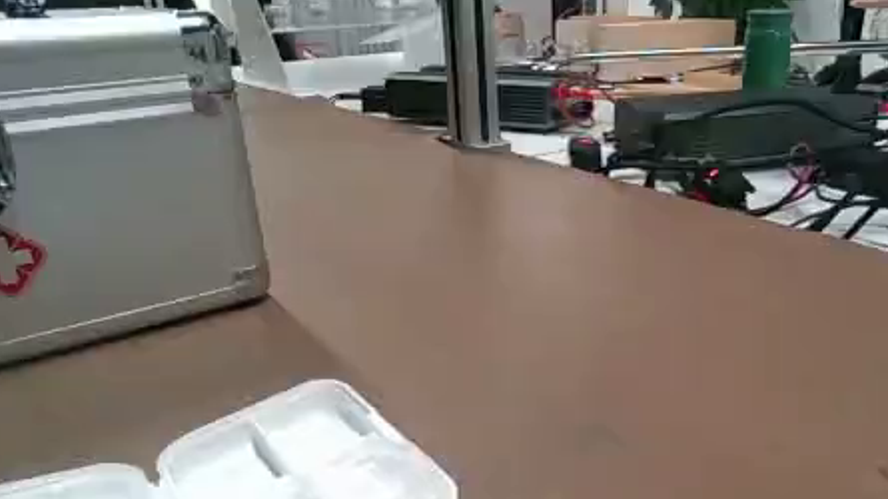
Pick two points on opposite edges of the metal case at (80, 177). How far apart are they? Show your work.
Physical size ≈ 15.9 cm
Opposite edges: (75, 12), (86, 342)
Size in the image = √((86 − 75)² + (342 − 12)²) = 330 px
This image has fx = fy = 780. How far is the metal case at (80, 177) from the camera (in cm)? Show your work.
Distance from the camera = focal length × physical size / size in the image = 780 × 15.9 / 330 = 37.6 cm
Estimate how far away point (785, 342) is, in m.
0.392
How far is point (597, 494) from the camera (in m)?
0.281
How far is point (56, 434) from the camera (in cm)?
32.5
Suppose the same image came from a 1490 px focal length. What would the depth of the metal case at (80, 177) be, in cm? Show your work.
Distance from the camera = focal length × physical size / size in the image = 1490 × 15.9 / 330 = 71.8 cm
